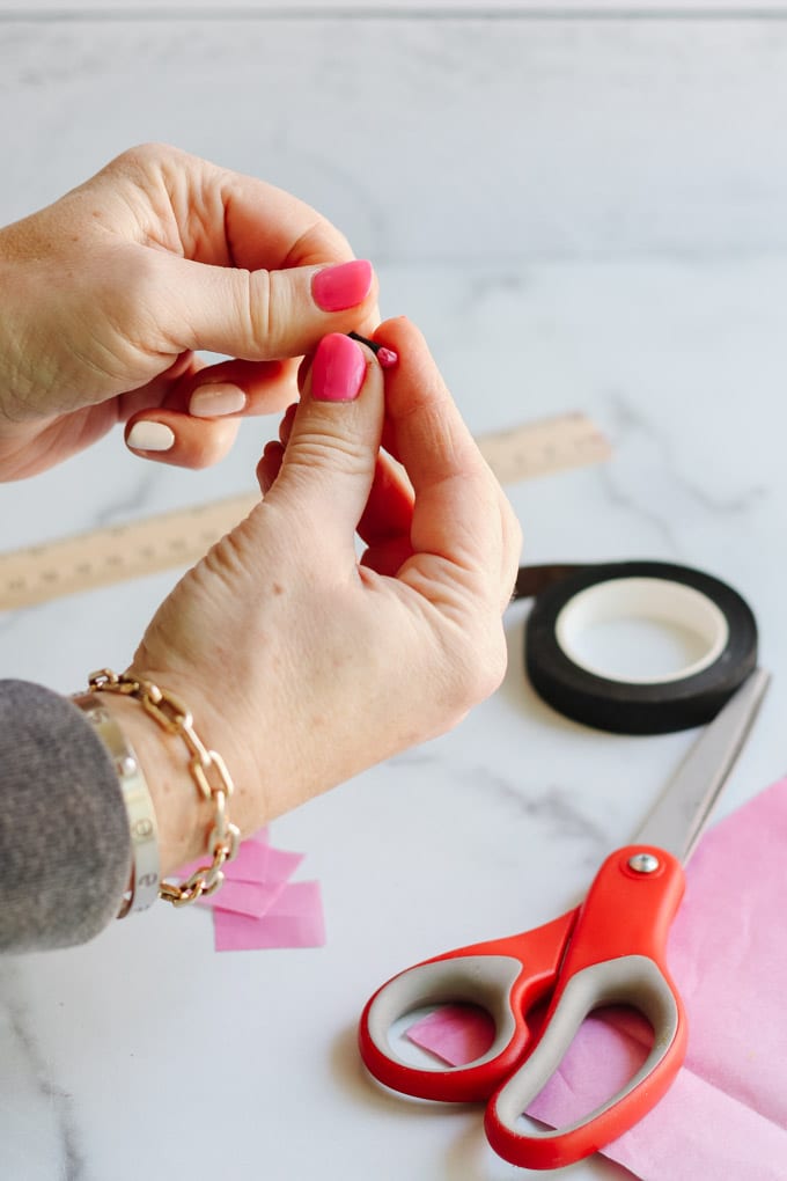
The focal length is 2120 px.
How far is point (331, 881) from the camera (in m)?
0.732
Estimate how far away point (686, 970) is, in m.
0.690
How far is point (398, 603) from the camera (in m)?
0.631
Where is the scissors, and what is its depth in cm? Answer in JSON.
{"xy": [571, 973], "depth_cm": 66.5}
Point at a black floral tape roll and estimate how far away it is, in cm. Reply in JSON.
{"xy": [651, 603], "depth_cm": 84.9}
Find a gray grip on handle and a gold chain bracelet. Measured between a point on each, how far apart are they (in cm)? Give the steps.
Gray grip on handle: pixel (567, 1021), depth ≈ 64.8 cm
Gold chain bracelet: pixel (198, 770), depth ≈ 59.3 cm
Difference across the image ≈ 13.5 cm
Depth difference = 64.8 − 59.3 = 5.5 cm
Total distance = √(difference across the image² + depth difference²) = √(13.5² + 5.5²) = 14.6 cm
